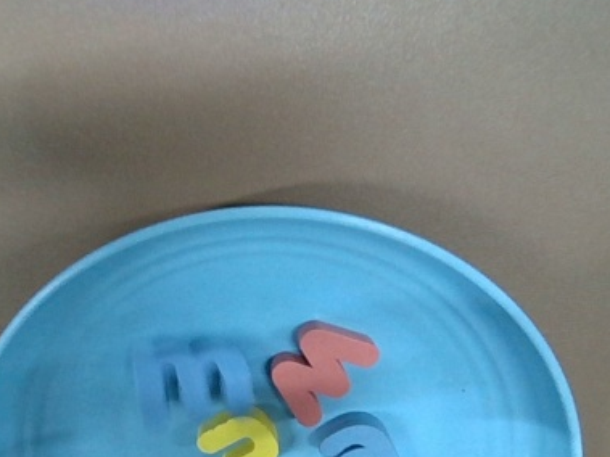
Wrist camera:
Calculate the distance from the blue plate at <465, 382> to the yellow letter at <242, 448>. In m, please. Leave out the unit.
0.077
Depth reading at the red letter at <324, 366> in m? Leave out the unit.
0.193
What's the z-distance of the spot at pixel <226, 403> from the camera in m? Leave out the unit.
0.201
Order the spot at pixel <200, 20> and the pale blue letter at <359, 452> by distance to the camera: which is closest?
spot at pixel <200, 20>
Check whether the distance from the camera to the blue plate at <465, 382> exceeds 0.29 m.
no
